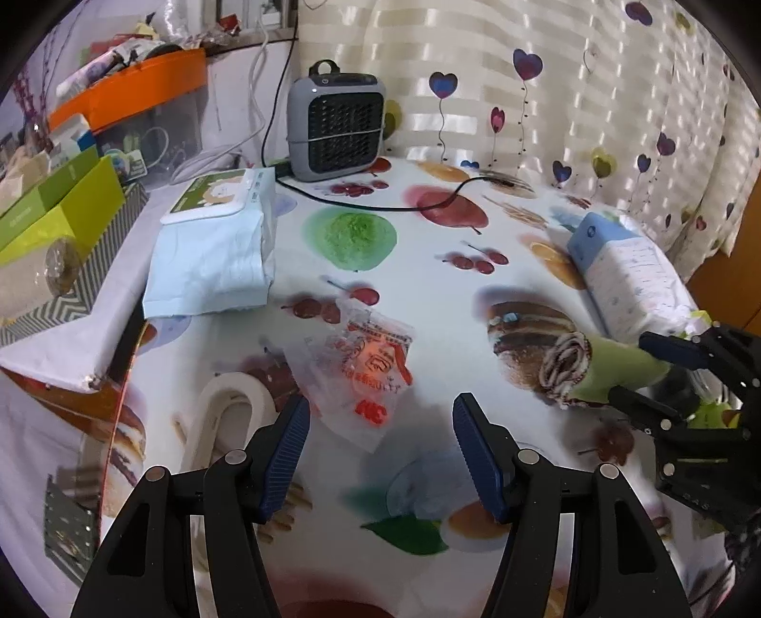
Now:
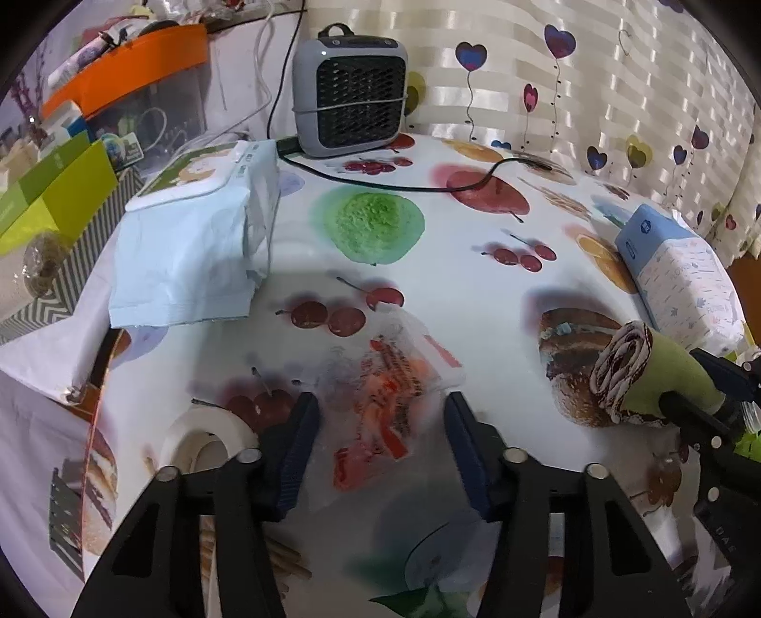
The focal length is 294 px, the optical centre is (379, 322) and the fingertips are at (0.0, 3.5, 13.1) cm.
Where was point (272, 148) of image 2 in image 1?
[273, 175]
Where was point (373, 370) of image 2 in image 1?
[358, 350]
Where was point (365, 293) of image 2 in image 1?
[350, 292]
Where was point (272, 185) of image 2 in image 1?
[274, 207]
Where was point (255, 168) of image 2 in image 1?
[263, 195]
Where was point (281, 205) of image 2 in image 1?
[279, 223]
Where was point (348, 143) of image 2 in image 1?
[333, 169]
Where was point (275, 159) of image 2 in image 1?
[274, 184]
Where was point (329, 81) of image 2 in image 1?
[318, 115]
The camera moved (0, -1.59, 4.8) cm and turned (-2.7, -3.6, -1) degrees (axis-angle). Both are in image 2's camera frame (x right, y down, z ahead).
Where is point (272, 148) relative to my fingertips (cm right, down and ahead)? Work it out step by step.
In image 1: (273, 175)
Lens distortion: significant, but it mostly cancels in the depth
Without the rotation = (273, 175) rotated by (2.7, 3.6, 1) degrees = (294, 159)
Disparity in x = 294 − 272 = 22 px
Pixels from centre = 294 − 379 = -85 px
Depth = (focal length × move right − pixels from centre × move ahead) / disparity = (294 × 0 − (-85) × 4.8) / 22 = (0 − (-408)) / 22 = 408 / 22 = 18.5 cm
Right of the camera ≈ -8.1 cm
Down from the camera ≈ -13.3 cm
From the fingertips = (right, down, depth) − fingertips = (-8.1, -13.3, 18.5) − (0.0, 3.5, 13.1) = (-8.1, -16.8, 5.4) cm
Would closing now pinch that exact spot? no
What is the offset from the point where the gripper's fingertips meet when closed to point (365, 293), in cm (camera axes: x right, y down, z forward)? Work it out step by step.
In image 1: (350, 292)
Lens distortion: small
Without the rotation = (350, 292) rotated by (2.7, 3.6, 1) degrees = (369, 278)
Disparity in y = 278 − 293 = -15 px
Pixels from centre = 278 − 322 = -44 px
Depth = (focal length × move down − pixels from centre × move ahead) / disparity = (294 × (-1.59) − (-44) × 4.8) / (-15) = (-467.46 − (-211.2)) / (-15) = -256.26 / (-15) = 17.1 cm
Right of the camera = (x − centre x) × depth / focal length = (365 − 379) × 17.1 / 294 = -0.8 cm
Down from the camera = (y − centre y) × depth / focal length = (293 − 322) × 17.1 / 294 = -1.7 cm
From the fingertips = (right, down, depth) − fingertips = (-0.8, -1.7, 17.1) − (0.0, 3.5, 13.1) = (-0.8, -5.2, 4.0) cm
Would closing now pinch that exact spot? no
